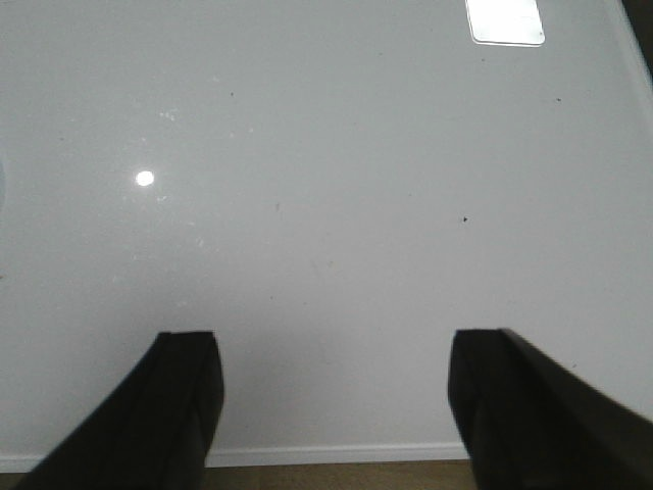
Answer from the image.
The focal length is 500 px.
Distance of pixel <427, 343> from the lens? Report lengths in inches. 14.2 in
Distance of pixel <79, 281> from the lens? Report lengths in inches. 14.1 in
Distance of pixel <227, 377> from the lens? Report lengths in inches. 13.4 in
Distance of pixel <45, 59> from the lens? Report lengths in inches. 17.1 in
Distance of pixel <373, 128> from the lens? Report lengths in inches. 17.2 in
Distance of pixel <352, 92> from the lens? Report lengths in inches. 17.7 in
